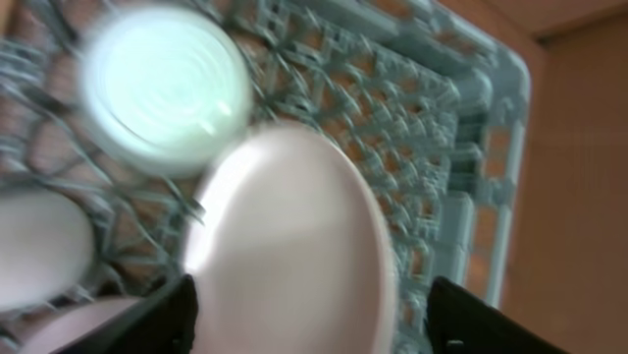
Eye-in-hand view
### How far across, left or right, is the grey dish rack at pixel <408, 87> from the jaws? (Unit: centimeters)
11.5 to the right

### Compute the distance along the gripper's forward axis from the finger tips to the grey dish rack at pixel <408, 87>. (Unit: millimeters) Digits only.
320

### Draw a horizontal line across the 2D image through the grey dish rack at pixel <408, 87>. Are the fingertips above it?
no

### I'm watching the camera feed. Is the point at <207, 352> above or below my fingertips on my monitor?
below

